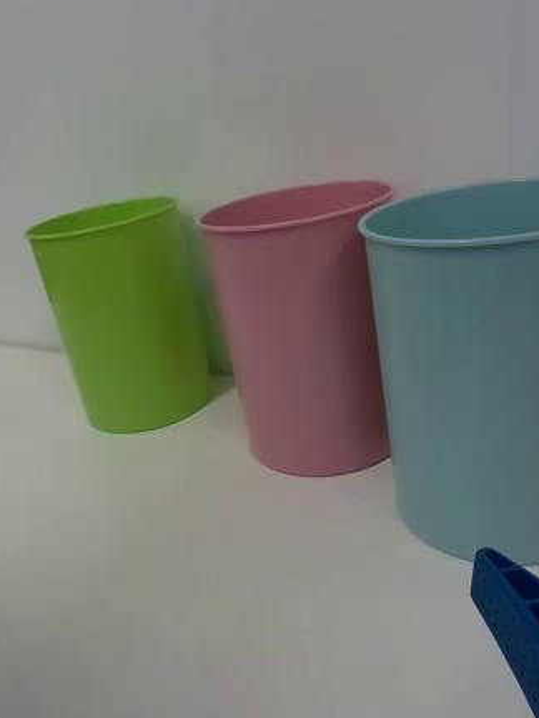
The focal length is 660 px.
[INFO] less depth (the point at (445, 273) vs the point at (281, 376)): the point at (445, 273)
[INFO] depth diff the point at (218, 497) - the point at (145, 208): -17.8 centimetres
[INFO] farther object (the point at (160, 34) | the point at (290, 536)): the point at (160, 34)
